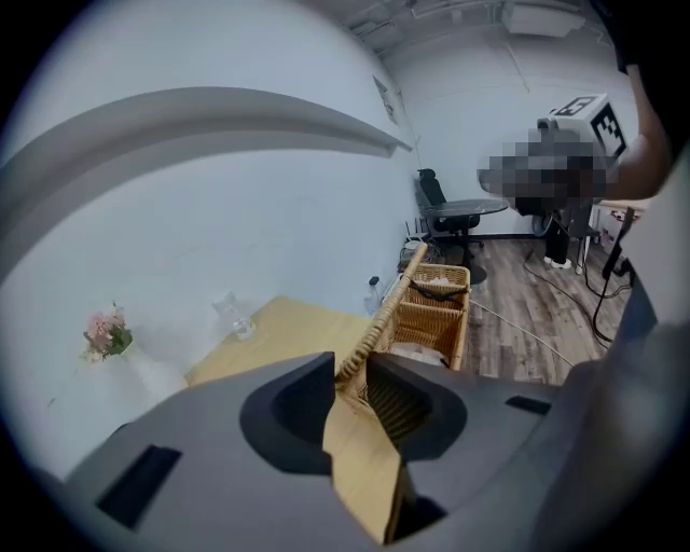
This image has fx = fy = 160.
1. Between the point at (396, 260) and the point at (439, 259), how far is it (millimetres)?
~514 millimetres.
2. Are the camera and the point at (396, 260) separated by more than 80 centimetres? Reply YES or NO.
YES.
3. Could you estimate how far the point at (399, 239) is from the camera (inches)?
~66.3 inches.
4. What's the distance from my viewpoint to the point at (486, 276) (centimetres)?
~141.3 centimetres.
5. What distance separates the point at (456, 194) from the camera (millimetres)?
~1904 millimetres.
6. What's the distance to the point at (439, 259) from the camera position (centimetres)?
~163.8 centimetres.
